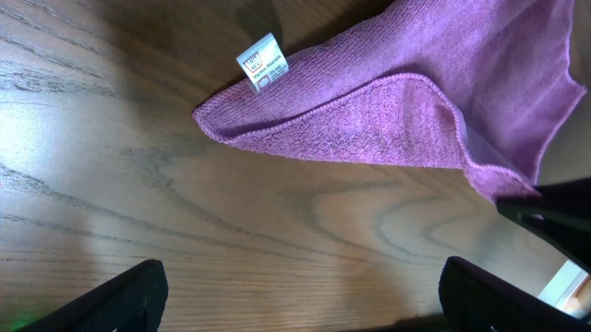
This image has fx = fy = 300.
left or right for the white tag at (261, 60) left
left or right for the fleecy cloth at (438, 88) right
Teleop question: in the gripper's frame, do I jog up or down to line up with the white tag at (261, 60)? For pointing at the white tag at (261, 60), the required vertical shift in gripper coordinates is up.
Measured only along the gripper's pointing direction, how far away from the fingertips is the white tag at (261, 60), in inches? Looks like 3.1 inches.
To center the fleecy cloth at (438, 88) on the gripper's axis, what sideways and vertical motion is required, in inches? You'd move 4.2 inches to the right and 1.0 inches up.
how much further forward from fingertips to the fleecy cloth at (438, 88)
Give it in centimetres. Roughly 16.2 centimetres.
